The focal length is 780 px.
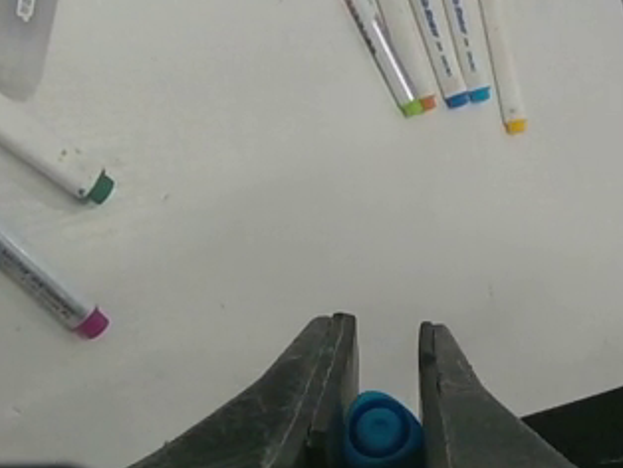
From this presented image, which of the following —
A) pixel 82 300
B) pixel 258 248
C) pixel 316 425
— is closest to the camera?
pixel 316 425

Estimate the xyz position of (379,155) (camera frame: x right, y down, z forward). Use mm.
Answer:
(34, -38, 383)

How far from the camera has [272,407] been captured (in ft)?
0.323

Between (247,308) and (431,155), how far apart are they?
0.492 ft

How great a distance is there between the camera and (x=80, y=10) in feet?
0.942

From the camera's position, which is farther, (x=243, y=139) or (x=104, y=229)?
(x=243, y=139)

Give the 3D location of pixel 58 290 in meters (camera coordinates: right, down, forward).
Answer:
(-0.079, 0.018, 0.256)

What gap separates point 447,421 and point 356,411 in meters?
0.032

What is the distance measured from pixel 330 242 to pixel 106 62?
12.0 centimetres

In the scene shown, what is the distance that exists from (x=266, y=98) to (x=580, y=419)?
0.226 m

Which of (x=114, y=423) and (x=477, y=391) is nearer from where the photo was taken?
(x=477, y=391)

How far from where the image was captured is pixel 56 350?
26.0 cm

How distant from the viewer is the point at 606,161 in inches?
21.72

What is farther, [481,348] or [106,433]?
[481,348]

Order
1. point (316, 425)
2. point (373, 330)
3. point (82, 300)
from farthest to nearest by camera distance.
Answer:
1. point (373, 330)
2. point (82, 300)
3. point (316, 425)

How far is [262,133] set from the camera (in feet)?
1.098

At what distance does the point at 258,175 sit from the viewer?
32.9 cm

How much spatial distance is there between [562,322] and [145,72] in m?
0.303

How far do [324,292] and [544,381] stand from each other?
182 millimetres

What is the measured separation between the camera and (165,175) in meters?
0.299

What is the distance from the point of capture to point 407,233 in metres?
0.387

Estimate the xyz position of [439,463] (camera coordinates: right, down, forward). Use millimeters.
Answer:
(13, 24, 79)

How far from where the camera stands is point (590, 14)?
0.576m
